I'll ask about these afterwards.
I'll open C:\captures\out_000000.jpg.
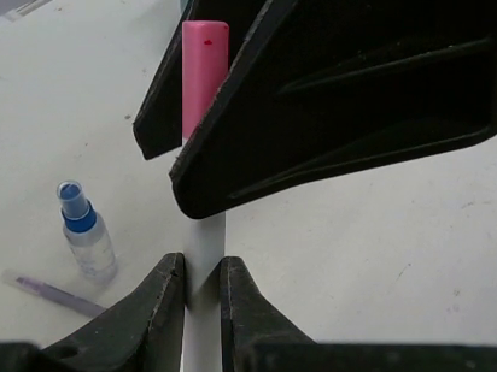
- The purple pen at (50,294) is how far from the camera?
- 15.6 inches
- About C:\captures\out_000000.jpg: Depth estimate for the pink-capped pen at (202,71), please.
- 4.7 inches
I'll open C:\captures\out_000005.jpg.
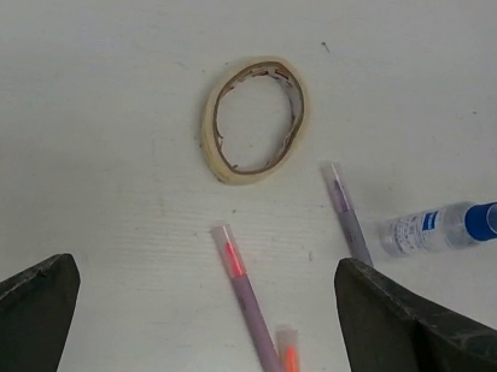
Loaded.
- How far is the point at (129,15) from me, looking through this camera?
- 14.5 inches
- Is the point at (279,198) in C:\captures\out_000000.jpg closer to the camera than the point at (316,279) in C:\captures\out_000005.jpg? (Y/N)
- N
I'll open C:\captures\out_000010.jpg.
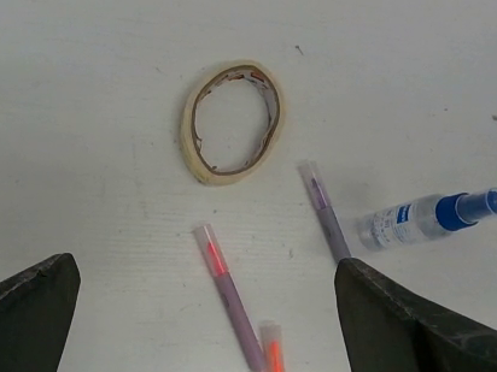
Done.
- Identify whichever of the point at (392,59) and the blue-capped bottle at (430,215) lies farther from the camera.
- the point at (392,59)
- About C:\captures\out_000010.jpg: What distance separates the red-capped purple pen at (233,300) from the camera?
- 13.6 inches
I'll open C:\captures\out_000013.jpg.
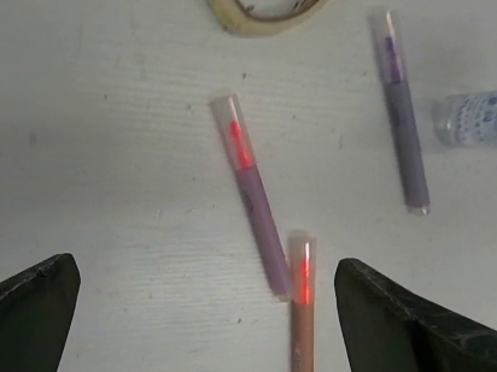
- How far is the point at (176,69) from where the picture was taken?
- 9.7 inches
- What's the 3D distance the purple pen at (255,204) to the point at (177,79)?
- 3.1 inches
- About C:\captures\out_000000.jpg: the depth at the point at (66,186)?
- 12.5 inches
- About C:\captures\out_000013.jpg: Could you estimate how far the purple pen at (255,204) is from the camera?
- 10.3 inches
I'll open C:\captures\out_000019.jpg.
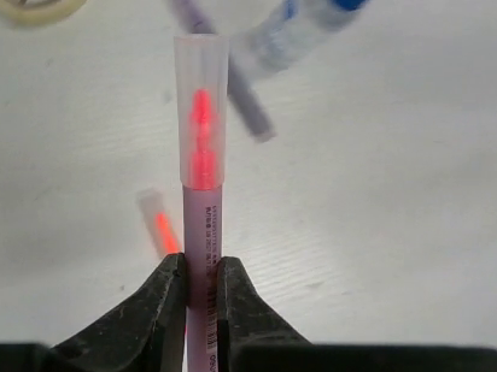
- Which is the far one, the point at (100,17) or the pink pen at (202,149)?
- the point at (100,17)
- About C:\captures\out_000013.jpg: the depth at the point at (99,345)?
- 9.8 inches
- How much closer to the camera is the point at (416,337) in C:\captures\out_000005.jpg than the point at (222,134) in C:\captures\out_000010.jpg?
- 11.6 inches
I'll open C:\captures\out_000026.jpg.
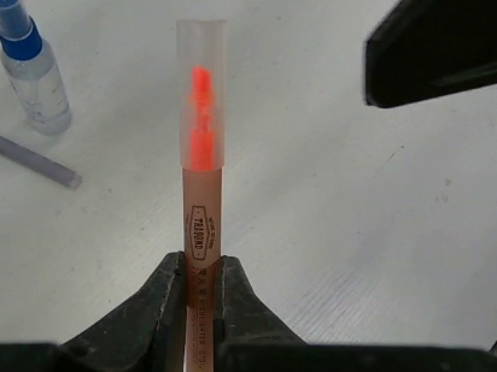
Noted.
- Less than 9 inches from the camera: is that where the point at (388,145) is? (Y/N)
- N
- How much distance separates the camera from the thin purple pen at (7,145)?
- 13.3 inches
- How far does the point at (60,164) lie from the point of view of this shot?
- 13.5 inches
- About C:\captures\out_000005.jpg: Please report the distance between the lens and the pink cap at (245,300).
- 13.3 inches
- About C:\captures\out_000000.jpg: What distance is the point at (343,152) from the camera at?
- 4.7 inches
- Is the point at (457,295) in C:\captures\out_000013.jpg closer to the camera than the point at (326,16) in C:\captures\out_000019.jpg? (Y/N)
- N
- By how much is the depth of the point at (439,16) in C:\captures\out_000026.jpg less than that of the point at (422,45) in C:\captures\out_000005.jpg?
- 14.0 inches
